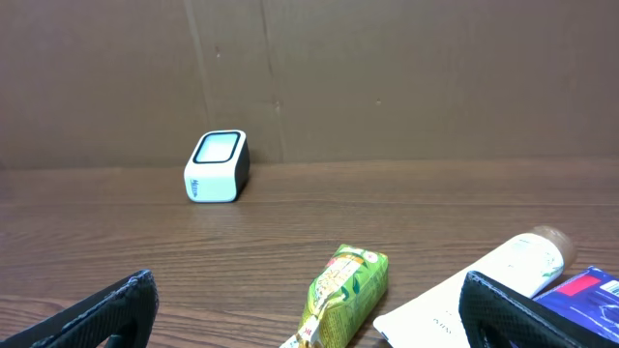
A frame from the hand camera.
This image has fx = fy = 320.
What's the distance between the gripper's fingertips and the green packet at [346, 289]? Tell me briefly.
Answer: Close to 18.2 centimetres.
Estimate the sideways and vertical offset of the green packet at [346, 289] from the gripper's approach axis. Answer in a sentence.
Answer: Shift 3.3 centimetres to the right and 12.7 centimetres down.
